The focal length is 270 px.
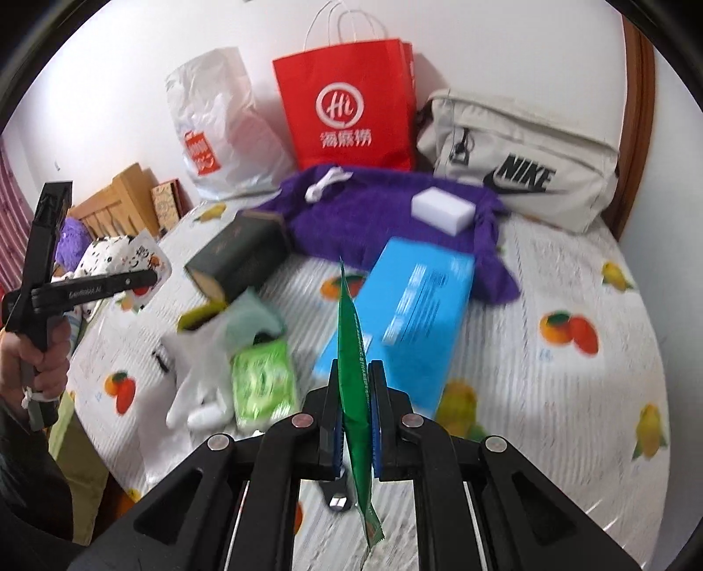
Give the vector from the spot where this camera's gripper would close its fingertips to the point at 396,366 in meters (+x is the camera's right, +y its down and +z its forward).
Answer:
(0.024, 0.008, 0.044)

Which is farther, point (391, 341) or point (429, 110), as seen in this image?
point (429, 110)

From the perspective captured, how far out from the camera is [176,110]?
0.333 metres

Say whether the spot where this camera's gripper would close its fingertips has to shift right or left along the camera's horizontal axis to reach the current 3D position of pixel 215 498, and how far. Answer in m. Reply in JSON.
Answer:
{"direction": "left", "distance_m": 0.036}

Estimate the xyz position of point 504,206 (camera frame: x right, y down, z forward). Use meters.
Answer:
(0.219, -0.138, 0.344)

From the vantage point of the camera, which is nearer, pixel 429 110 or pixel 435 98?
pixel 435 98

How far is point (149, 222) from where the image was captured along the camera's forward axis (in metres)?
0.775

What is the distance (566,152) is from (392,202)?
306mm

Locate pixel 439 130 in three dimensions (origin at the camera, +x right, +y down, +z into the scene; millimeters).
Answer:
(134, -277, 367)

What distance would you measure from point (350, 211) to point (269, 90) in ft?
1.290

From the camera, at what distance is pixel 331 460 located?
0.069m

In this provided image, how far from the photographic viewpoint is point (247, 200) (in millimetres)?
502

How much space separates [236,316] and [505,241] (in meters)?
0.348

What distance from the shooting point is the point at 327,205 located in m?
0.423

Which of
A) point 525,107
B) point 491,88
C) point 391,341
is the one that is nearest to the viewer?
point 391,341

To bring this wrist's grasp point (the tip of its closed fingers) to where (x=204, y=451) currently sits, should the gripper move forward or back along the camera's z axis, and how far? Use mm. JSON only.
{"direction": "back", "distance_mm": 70}

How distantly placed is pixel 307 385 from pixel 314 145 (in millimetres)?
434

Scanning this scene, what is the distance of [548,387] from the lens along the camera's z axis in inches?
7.64

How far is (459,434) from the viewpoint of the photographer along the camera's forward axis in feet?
0.609

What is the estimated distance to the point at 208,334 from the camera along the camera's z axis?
8.95 inches

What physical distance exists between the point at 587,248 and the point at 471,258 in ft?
0.897

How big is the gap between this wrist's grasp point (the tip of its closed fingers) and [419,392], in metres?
0.056

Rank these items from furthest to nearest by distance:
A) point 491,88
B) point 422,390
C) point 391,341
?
point 491,88 > point 391,341 > point 422,390

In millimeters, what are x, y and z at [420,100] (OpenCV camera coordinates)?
(126, -396, 422)

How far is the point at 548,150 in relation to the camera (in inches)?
11.26

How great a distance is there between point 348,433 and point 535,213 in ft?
1.414

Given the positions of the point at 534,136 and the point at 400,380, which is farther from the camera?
the point at 534,136
